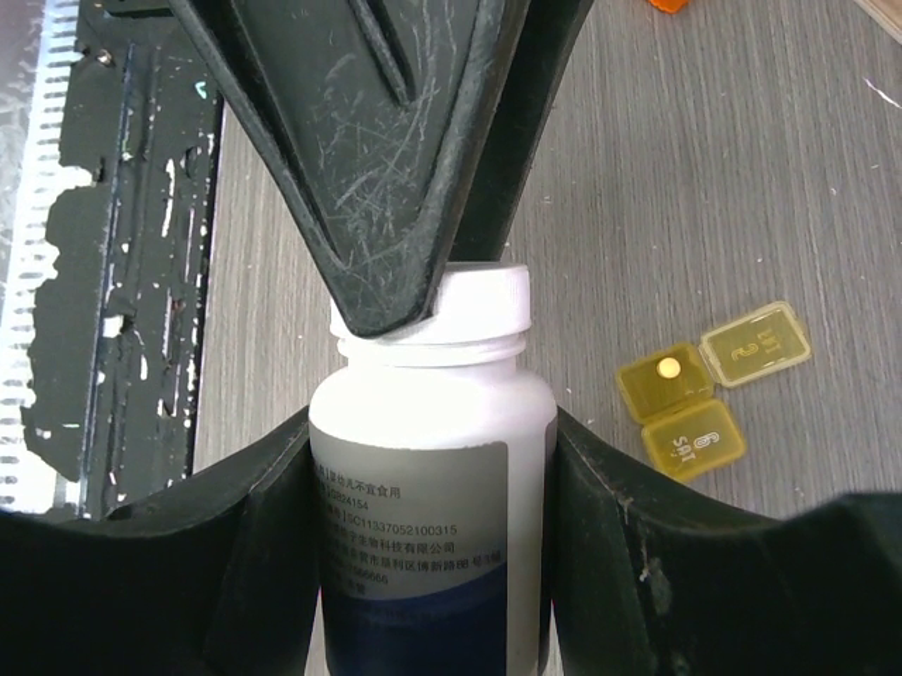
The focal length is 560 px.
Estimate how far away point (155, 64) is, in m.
0.350
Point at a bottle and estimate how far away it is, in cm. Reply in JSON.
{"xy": [433, 433], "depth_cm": 9.2}
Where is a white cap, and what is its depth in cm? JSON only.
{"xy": [481, 303], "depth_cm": 9.6}
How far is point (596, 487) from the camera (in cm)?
8.6
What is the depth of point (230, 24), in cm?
8.3
